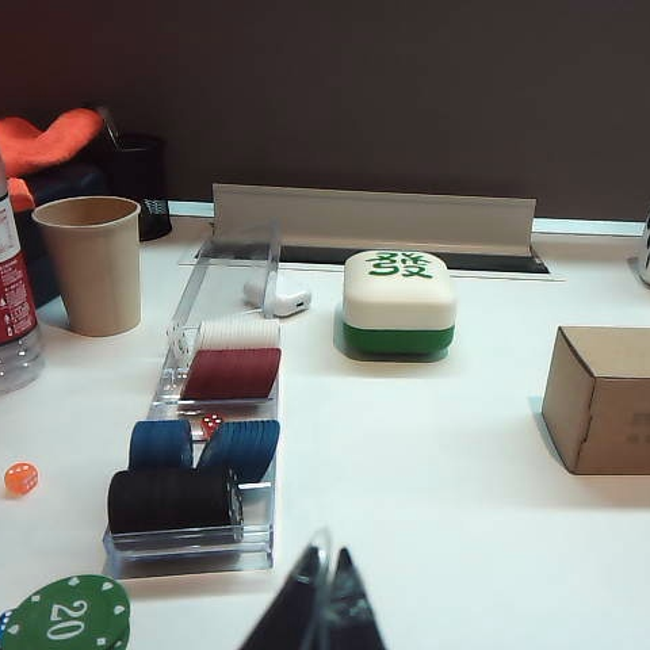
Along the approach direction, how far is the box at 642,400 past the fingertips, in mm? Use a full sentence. Only counting the approach direction, the box at 642,400 is forward of the fingertip plane by 219 mm.
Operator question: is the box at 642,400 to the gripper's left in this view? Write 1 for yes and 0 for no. 0
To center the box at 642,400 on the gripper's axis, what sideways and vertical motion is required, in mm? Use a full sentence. The alignment correction needed for the box at 642,400 in the gripper's own frame is 151 mm right and 124 mm down.
